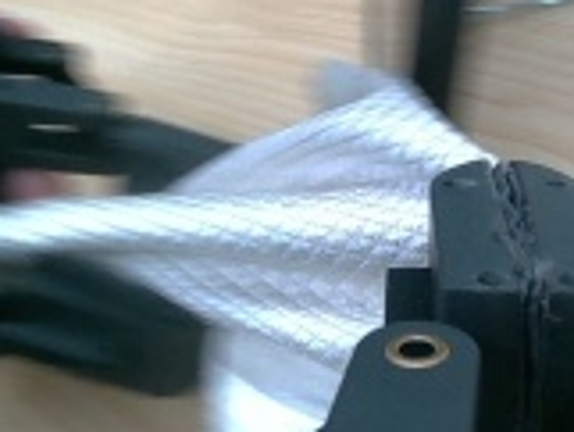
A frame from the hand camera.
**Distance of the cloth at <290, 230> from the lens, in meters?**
The distance between the lens and the cloth at <290, 230> is 0.159m.

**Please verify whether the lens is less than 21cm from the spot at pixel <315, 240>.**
Yes.

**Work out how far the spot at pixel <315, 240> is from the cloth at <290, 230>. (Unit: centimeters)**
Going straight from the spot at pixel <315, 240> to the cloth at <290, 230> covers 0.6cm.

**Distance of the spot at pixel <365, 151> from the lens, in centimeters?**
The camera is separated from the spot at pixel <365, 151> by 16.1cm.

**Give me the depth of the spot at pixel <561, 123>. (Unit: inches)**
The range from the camera to the spot at pixel <561, 123> is 9.7in.

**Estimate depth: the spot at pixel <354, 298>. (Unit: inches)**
From the viewpoint of this photo, the spot at pixel <354, 298> is 6.2in away.

